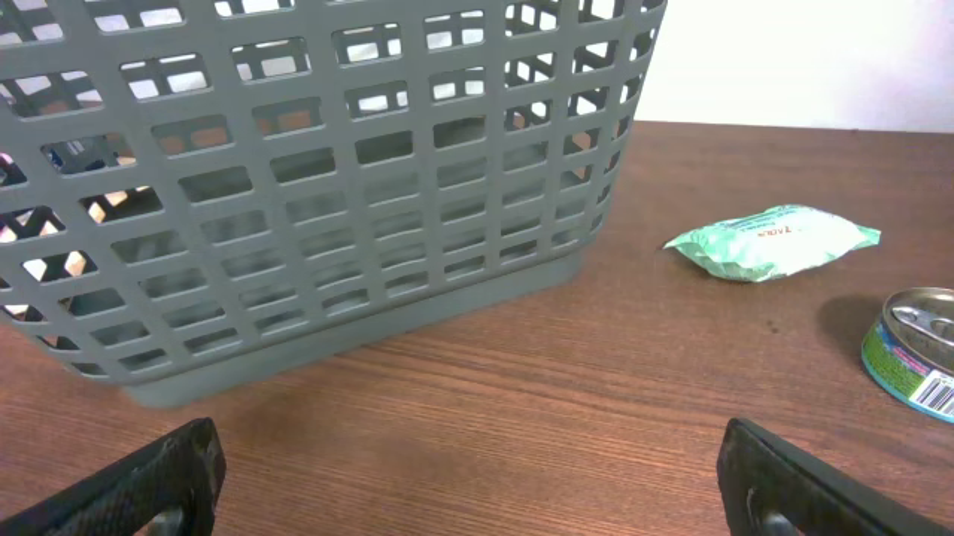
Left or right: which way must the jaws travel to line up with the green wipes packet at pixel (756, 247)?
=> right
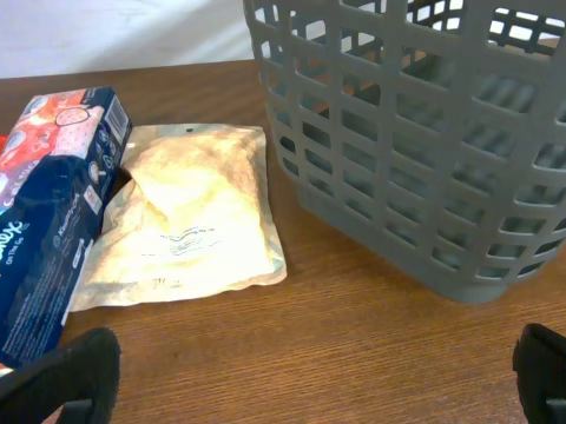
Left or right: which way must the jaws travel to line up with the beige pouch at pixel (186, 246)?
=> left
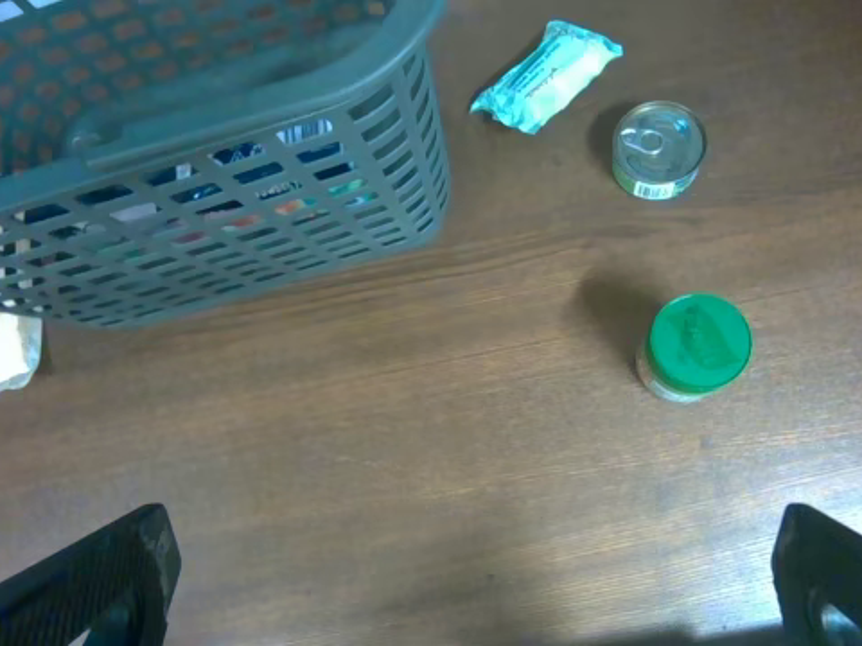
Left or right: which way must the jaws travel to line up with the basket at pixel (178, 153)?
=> left
